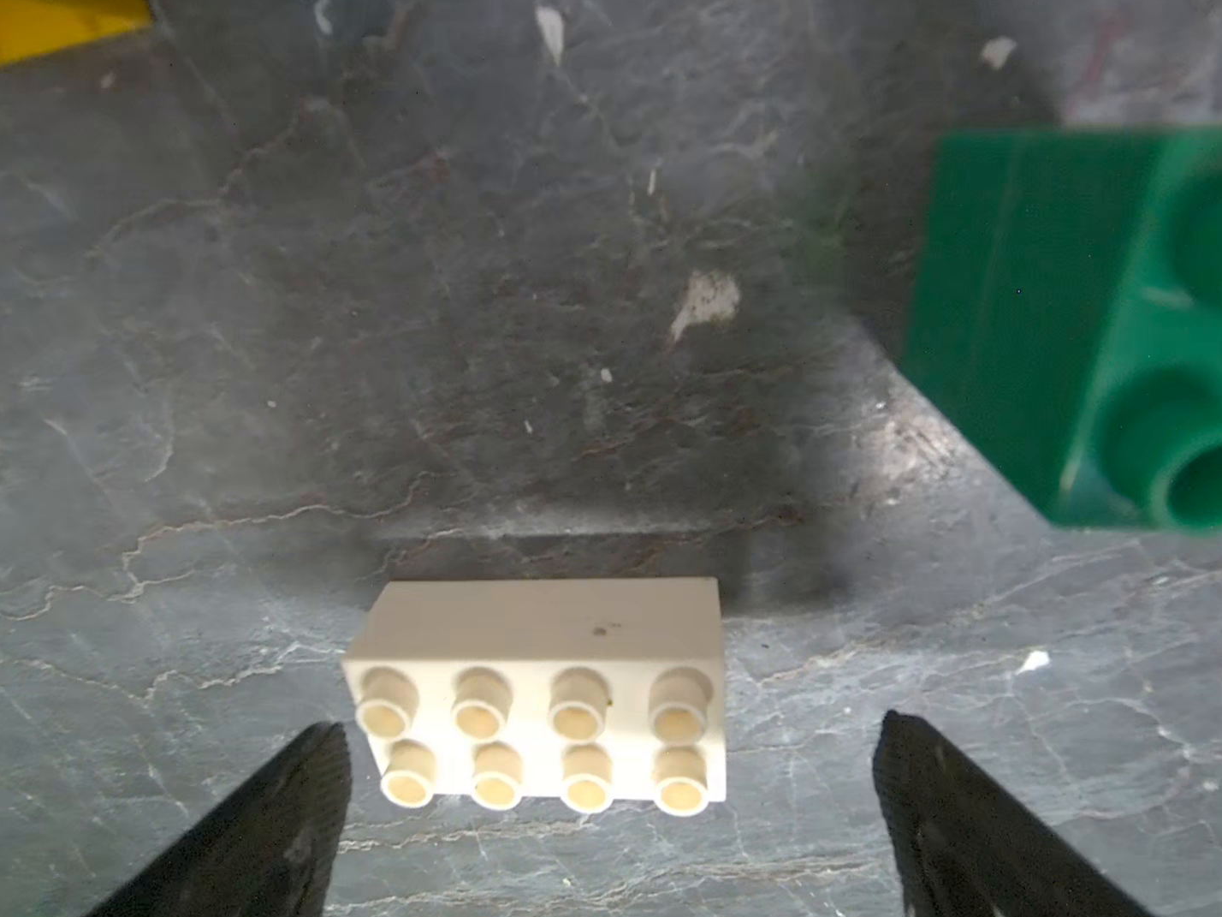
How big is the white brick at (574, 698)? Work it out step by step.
True size ≈ 6.0 cm
Opposite edges: (354, 703), (724, 696)
Size in pixels = sqrt((724 - 354)^2 + (703 - 696)^2) = 370 px
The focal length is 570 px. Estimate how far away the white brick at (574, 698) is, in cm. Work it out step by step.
Distance from the camera = focal length * true size / size in pixels = 570 * 6.0 / 370 = 9.2 cm
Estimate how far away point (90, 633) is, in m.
0.126
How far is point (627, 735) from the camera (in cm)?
9.6
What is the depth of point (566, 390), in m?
0.093
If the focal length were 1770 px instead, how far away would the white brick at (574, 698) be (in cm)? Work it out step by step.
Distance from the camera = focal length * true size / size in pixels = 1770 * 6.0 / 370 = 28.7 cm
